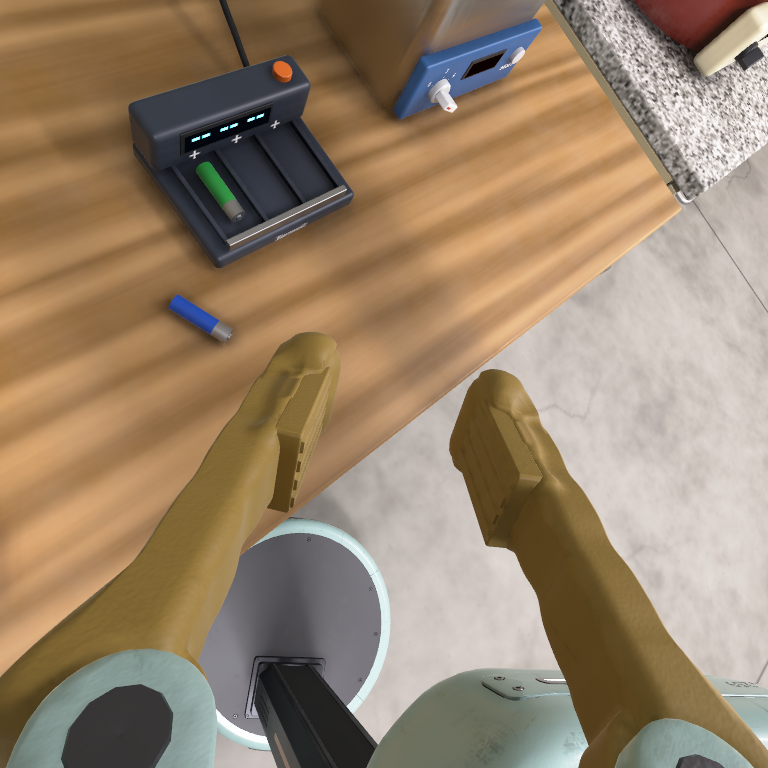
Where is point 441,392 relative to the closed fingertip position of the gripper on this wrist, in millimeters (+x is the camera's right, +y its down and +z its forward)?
(51, 4, 331)

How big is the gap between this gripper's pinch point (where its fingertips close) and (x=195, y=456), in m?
0.285

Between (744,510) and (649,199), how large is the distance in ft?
5.534

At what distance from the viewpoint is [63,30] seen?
0.413m

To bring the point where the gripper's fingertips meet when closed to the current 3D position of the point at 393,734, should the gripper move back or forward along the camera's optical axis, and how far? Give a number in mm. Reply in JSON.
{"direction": "forward", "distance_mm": 69}

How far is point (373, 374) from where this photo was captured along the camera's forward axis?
1.461 ft

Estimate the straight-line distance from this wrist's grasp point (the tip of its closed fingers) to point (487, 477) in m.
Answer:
0.034

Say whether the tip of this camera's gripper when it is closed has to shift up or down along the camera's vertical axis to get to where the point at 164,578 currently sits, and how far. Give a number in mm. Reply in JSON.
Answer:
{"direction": "down", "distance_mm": 21}

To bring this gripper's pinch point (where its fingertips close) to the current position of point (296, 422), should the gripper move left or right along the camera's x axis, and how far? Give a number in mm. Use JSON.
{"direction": "left", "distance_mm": 21}

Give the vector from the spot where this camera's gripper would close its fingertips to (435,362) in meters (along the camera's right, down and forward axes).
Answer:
(0.046, -0.025, 0.337)

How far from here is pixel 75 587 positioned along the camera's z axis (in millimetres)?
329

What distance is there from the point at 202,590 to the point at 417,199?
0.497 m

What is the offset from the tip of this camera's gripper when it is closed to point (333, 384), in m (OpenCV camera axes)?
(-0.017, -0.004, -0.011)

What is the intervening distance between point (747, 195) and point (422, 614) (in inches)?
95.53

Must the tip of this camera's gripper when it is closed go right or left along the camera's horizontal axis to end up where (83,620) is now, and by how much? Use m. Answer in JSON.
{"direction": "left", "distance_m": 0.039}

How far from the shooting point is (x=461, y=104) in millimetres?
564

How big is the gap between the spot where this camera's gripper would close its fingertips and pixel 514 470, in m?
0.043

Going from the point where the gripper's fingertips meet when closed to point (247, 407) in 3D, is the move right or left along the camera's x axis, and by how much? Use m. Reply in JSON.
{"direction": "left", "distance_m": 0.032}

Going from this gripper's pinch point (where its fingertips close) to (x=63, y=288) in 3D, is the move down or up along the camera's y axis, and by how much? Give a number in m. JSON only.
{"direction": "up", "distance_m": 0.076}

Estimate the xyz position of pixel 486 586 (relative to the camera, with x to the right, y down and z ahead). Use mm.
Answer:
(285, 564, 1373)
